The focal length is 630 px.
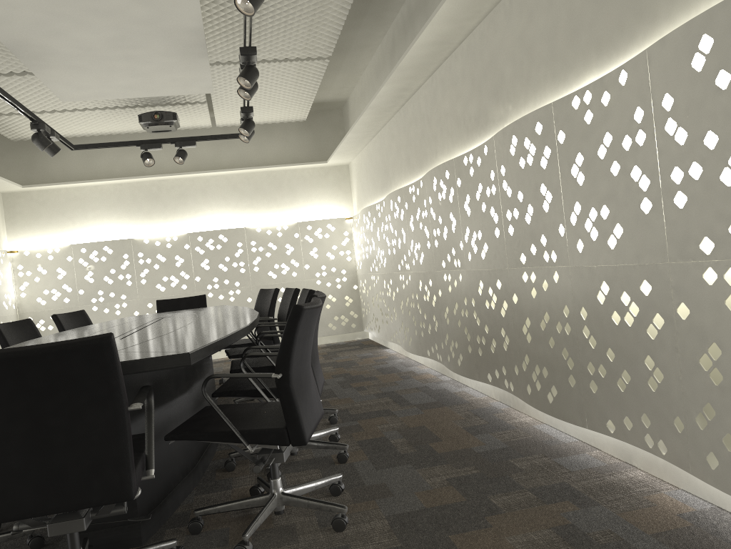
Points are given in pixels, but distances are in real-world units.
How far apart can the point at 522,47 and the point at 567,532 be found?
2.03 metres

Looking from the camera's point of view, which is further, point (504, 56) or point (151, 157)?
point (151, 157)

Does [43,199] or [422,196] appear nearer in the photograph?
[422,196]

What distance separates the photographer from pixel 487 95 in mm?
3267

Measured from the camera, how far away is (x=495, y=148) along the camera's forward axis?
121 inches

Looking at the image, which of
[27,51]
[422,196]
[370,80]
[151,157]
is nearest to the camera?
[27,51]

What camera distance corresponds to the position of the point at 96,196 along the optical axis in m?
6.80

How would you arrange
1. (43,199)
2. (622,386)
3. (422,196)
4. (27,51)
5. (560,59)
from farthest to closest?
(43,199) > (422,196) > (27,51) > (560,59) > (622,386)

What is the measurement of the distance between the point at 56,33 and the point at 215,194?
3943mm

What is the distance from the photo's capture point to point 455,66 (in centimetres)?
366

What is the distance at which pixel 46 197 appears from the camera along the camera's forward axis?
6.70 m

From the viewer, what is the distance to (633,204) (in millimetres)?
2054

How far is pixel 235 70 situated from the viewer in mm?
4999

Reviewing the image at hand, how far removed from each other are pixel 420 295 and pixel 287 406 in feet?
9.02

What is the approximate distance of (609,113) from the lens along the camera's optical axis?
216 cm

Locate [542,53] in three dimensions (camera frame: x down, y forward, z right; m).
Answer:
(-0.93, 2.67, 0.75)

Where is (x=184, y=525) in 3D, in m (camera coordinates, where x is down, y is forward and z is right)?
(0.90, 2.27, -0.65)

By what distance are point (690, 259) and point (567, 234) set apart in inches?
26.9

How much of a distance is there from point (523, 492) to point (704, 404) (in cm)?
69

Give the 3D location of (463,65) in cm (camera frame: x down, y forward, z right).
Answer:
(-117, 354, 55)

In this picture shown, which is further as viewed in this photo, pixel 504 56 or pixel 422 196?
pixel 422 196

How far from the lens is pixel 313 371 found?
272cm

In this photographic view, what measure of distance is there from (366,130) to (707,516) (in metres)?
4.29
